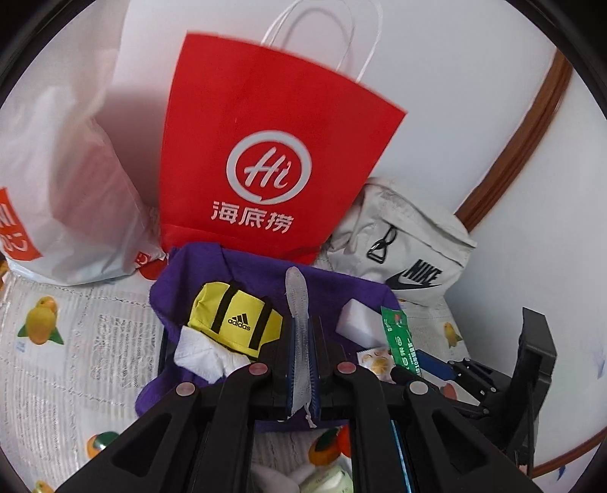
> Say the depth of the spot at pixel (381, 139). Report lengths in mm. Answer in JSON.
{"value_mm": 210}
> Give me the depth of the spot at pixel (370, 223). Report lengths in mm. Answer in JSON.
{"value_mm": 352}
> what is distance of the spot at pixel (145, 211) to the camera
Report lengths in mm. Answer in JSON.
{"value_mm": 244}
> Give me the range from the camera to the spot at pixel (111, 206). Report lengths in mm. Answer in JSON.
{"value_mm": 172}
